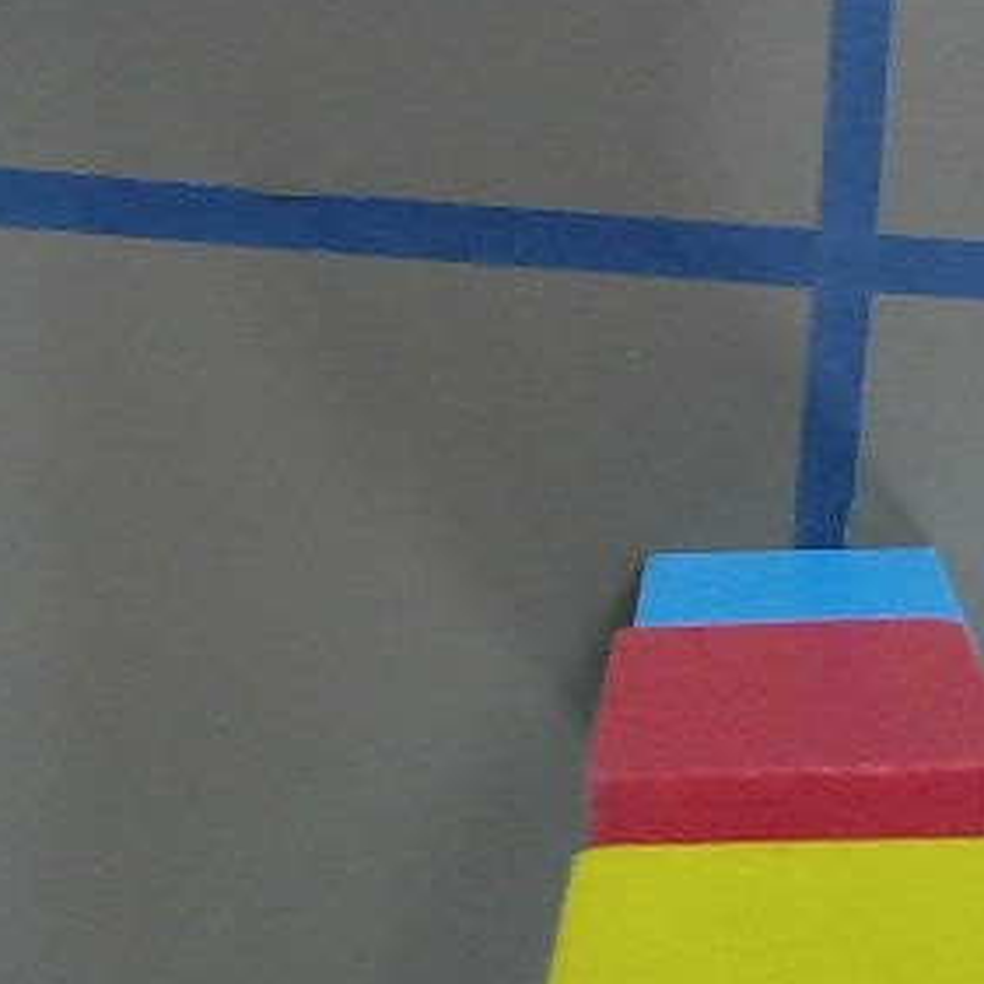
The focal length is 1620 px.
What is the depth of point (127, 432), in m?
0.279
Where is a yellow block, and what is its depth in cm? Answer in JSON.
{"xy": [768, 971], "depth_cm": 15.4}
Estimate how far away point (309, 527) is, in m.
0.280
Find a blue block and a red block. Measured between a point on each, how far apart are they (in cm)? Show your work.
Blue block: at (737, 586), depth ≈ 26.3 cm
Red block: at (845, 726), depth ≈ 19.7 cm
Gap in the image plane ≈ 1.3 cm
Depth gap = 26.3 - 19.7 = 6.6 cm
Straight-line distance = √(gap in the image plane² + depth gap²) = √(1.3² + 6.6²) = 6.7 cm
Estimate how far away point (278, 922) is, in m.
0.290
